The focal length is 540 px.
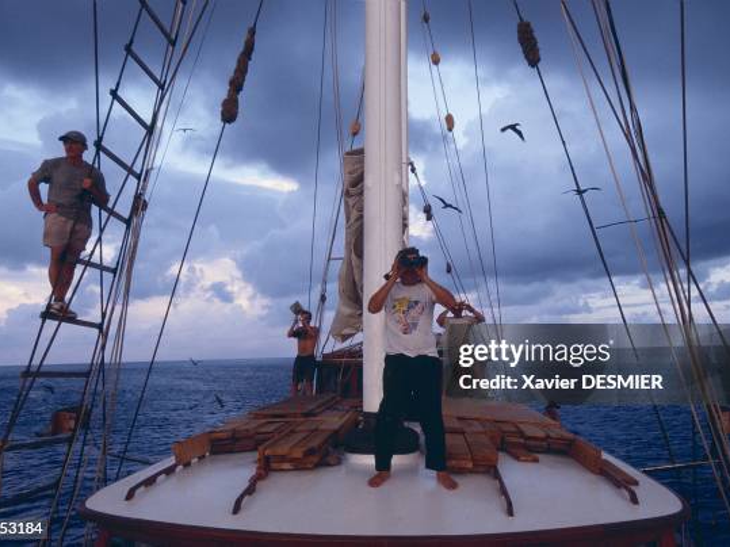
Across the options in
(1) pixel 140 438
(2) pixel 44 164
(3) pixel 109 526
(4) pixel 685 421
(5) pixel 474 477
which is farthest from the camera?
(4) pixel 685 421

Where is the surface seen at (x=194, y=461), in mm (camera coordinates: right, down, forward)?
(-1477, 1625, 4650)

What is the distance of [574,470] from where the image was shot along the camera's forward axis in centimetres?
424

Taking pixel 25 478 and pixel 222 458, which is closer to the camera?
pixel 222 458

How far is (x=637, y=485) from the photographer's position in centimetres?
385

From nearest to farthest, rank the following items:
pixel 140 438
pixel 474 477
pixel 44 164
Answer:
pixel 474 477, pixel 44 164, pixel 140 438

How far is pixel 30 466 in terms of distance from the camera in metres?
25.0

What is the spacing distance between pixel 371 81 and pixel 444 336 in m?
7.85

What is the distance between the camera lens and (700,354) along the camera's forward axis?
184 inches

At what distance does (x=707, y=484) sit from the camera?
62.5 feet

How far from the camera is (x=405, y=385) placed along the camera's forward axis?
172 inches

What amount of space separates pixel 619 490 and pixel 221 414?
51.6 meters

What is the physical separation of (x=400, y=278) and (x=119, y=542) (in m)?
13.2

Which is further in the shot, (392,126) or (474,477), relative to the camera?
(392,126)

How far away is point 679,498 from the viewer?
367cm

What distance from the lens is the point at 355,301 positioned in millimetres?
6618

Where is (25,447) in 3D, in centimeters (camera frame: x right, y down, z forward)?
(-325, 166, 514)

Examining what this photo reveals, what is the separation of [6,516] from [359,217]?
56.3ft

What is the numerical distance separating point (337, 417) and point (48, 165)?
4.25m

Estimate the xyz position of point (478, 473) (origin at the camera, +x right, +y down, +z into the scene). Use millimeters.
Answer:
(864, 1515, 4057)

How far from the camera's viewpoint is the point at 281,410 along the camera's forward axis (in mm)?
6073

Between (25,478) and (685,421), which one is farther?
(685,421)

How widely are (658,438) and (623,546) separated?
110ft
